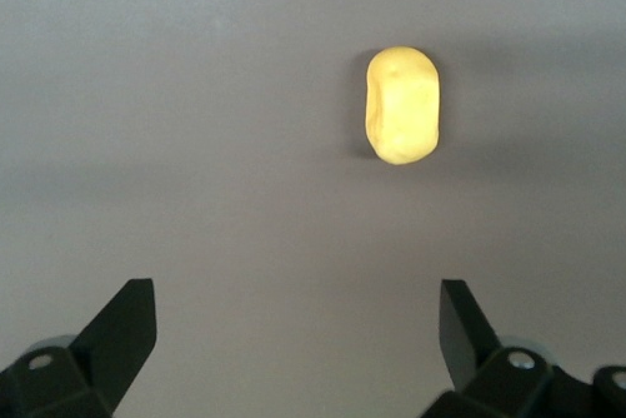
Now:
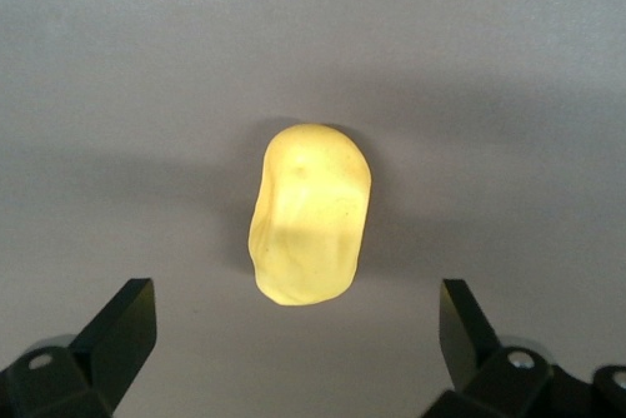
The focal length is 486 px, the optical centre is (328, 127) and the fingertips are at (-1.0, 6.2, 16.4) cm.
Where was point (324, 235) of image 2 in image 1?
[415, 110]
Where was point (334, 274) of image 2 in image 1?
[425, 134]
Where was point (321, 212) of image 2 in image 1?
[412, 96]
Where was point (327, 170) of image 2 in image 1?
[411, 70]
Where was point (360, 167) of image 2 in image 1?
[430, 66]
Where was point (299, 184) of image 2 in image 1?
[395, 81]
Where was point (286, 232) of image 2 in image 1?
[392, 112]
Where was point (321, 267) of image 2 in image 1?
[416, 130]
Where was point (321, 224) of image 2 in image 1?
[412, 104]
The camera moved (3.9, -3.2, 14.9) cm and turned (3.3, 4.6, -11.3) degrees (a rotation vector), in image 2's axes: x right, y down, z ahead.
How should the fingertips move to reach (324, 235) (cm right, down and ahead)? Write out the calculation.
Match in image 1: (415, 110)
Lens distortion: small
With the camera's turn undone = (415, 110) rotated by (-3.3, -4.6, 11.3) degrees = (374, 151)
Shift in y = 151 - 235 = -84 px
Pixels from centre = 151 - 127 = 24 px
Depth = (focal length × move down - pixels from centre × move ahead) / shift = (486 × (-3.2) - 24 × 14.9) / (-84) = (-1555.2 - 357.6) / (-84) = -1912.8 / (-84) = 22.8 cm
Right of the camera = (x - centre x) × depth / focal length = (324 - 328) × 22.8 / 486 = -0.2 cm
Down from the camera = (y - centre y) × depth / focal length = (235 - 127) × 22.8 / 486 = 5.1 cm
From the fingertips = (right, down, depth) - fingertips = (-0.2, 5.1, 22.8) - (-1.0, 6.2, 16.4) = (0.8, -1.1, 6.4) cm
Between the fingers? no
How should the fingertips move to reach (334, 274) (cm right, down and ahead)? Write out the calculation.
Match in image 1: (425, 134)
Lens distortion: small
With the camera's turn undone = (425, 134) rotated by (-3.3, -4.6, 11.3) degrees = (380, 177)
Shift in y = 177 - 274 = -97 px
Pixels from centre = 177 - 127 = 50 px
Depth = (focal length × move down - pixels from centre × move ahead) / shift = (486 × (-3.2) - 50 × 14.9) / (-97) = (-1555.2 - 745) / (-97) = -2300.2 / (-97) = 23.7 cm
Right of the camera = (x - centre x) × depth / focal length = (334 - 328) × 23.7 / 486 = 0.3 cm
Down from the camera = (y - centre y) × depth / focal length = (274 - 127) × 23.7 / 486 = 7.2 cm
From the fingertips = (right, down, depth) - fingertips = (0.3, 7.2, 23.7) - (-1.0, 6.2, 16.4) = (1.3, 1.0, 7.3) cm
Between the fingers? no
